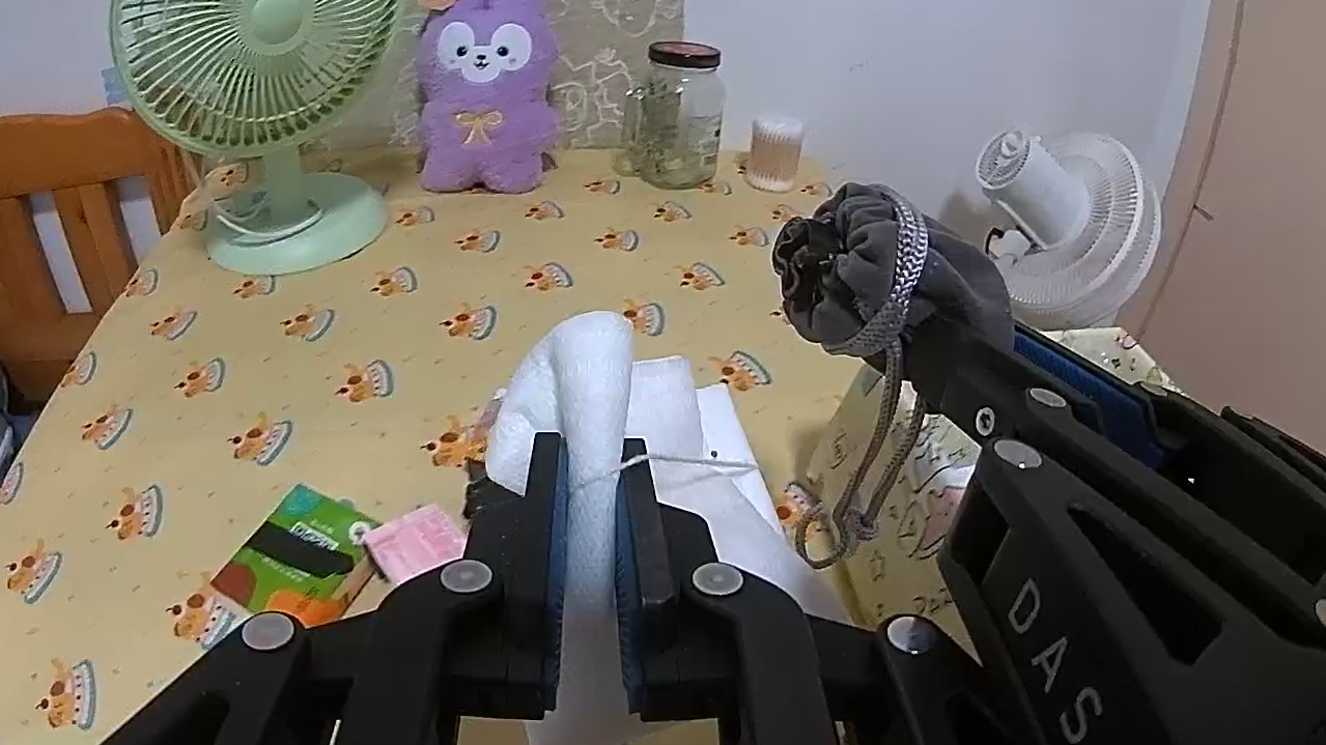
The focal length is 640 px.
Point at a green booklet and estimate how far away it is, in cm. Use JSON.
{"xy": [295, 554], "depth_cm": 24.3}
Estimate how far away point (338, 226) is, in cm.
51.4
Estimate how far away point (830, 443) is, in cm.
28.7
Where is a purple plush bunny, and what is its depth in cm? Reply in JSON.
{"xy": [484, 88], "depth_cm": 57.3}
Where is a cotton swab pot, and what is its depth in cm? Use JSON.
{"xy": [774, 152], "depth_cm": 63.5}
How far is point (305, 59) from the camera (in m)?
0.381
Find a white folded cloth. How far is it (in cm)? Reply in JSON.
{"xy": [591, 383], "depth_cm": 11.8}
